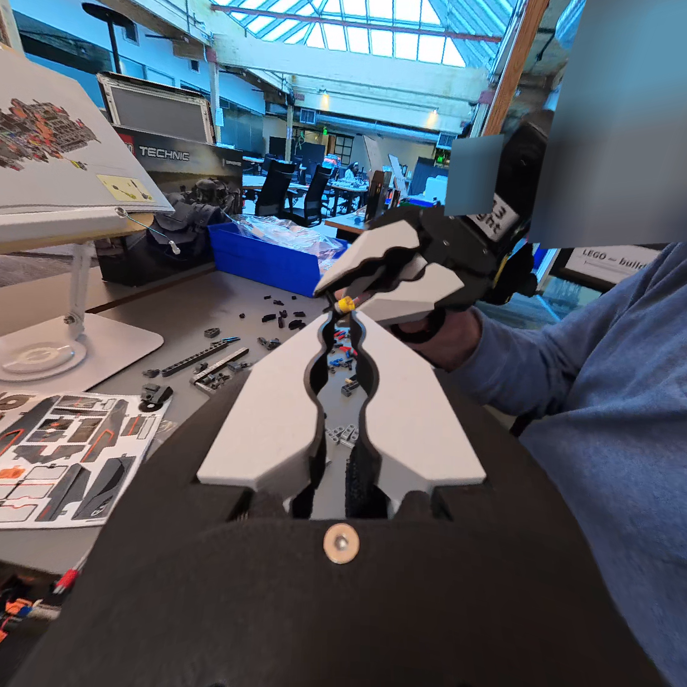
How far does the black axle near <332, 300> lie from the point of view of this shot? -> 15.9 cm.
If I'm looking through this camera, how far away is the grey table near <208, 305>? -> 55.4 cm.
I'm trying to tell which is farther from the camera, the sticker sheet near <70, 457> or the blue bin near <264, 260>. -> The blue bin.
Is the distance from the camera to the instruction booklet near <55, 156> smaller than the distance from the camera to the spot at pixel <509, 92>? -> Yes.
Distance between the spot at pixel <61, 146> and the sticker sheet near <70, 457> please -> 33.9 cm.
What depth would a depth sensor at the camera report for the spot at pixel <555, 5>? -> 349.5 cm.
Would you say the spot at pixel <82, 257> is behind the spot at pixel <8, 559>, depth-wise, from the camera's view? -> Yes.
